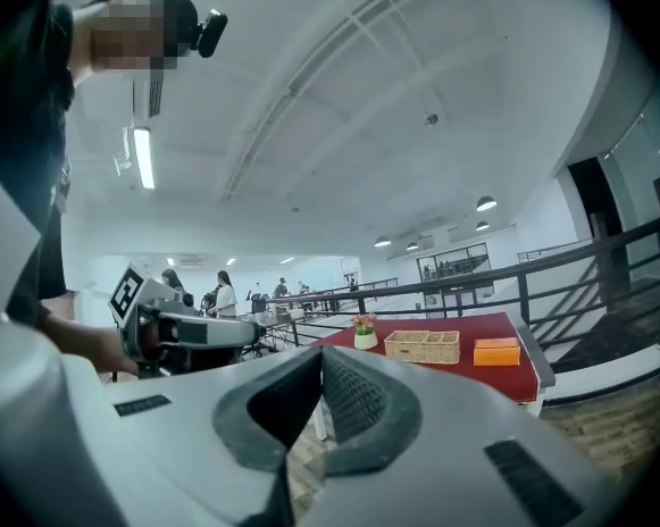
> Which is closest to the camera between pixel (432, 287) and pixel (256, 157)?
pixel (432, 287)
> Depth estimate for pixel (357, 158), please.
3.32m
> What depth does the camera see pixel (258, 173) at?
3.19m
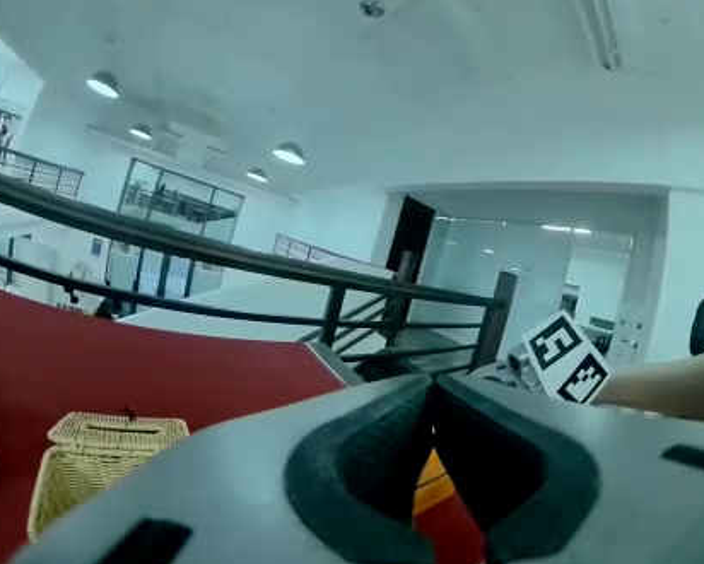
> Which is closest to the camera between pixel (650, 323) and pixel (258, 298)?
pixel (650, 323)
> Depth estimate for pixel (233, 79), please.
3.88m
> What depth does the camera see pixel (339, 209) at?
5.00m
